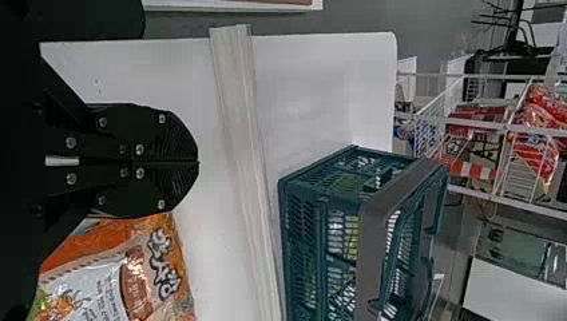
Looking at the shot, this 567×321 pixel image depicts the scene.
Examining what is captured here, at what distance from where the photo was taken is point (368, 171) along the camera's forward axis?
0.411 meters

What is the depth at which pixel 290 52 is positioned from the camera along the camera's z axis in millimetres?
371

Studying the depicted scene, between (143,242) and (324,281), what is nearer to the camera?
(143,242)

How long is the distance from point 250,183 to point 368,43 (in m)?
0.348

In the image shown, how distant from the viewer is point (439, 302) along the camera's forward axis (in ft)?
20.220

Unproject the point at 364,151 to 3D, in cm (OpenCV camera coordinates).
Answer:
(12.9, -1.3, 49.2)

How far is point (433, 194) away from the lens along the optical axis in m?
0.444

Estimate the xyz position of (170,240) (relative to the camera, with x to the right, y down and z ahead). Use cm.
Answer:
(-9.5, 6.6, 23.5)

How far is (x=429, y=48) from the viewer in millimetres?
2848

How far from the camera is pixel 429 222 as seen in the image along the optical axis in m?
0.461

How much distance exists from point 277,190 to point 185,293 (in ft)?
0.600

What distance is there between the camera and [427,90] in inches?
98.18

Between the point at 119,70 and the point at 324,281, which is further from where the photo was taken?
the point at 324,281

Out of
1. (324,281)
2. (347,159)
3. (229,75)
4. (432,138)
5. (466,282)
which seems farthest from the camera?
(466,282)

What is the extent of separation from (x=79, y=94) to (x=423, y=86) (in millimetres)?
2660

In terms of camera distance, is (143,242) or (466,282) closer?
(143,242)

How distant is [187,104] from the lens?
0.277 m

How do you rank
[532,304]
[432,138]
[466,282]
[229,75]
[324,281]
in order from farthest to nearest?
[466,282] → [532,304] → [432,138] → [324,281] → [229,75]

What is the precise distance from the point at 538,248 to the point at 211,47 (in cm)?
979.1

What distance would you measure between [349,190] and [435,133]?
3.804ft

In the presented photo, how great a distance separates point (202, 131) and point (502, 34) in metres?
5.892

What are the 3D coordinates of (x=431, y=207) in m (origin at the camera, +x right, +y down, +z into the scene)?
(0.224, 0.076, 0.452)

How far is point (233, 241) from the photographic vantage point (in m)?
0.354
